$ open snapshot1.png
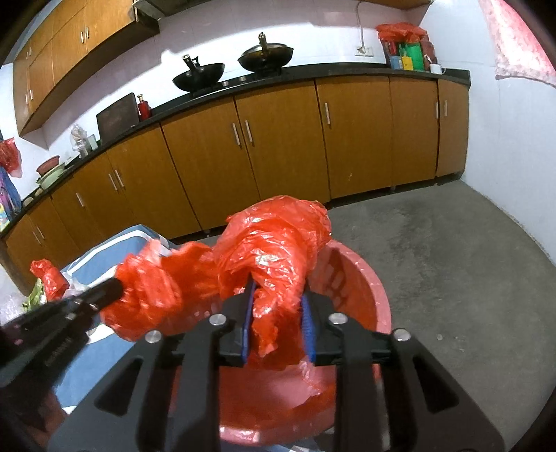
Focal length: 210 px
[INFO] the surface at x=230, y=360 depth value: 6.2cm
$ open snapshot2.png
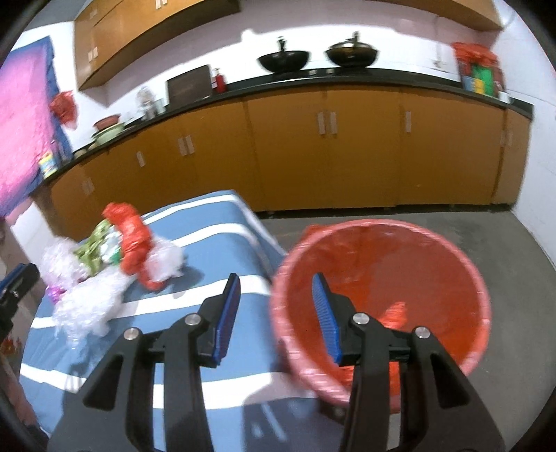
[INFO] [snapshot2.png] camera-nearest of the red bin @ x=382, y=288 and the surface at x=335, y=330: the surface at x=335, y=330
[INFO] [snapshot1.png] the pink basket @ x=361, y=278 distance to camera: 22.1cm
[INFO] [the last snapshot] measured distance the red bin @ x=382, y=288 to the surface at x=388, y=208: 96.6cm
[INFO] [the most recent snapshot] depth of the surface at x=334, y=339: 7.1cm
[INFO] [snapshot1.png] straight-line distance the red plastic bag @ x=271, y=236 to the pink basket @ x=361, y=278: 15.6cm
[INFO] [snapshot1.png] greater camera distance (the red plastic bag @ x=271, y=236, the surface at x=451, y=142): the surface at x=451, y=142
